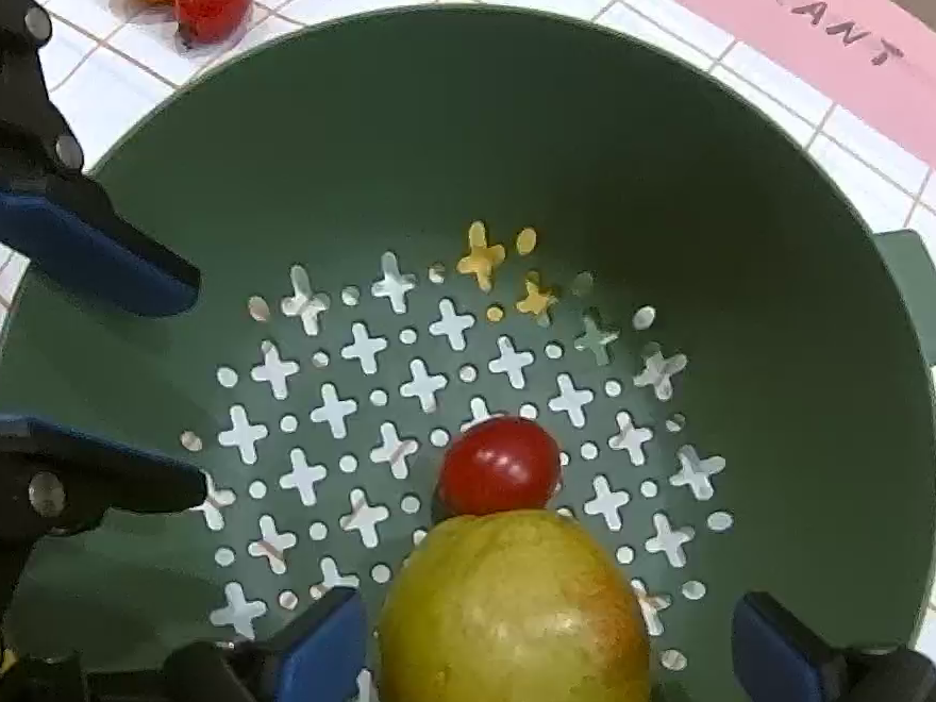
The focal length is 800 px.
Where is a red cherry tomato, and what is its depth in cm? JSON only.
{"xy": [501, 465], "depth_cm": 19.5}
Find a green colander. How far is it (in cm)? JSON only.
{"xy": [714, 340], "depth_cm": 22.0}
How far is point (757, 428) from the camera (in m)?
0.212
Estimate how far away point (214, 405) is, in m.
0.207
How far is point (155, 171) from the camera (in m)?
0.155
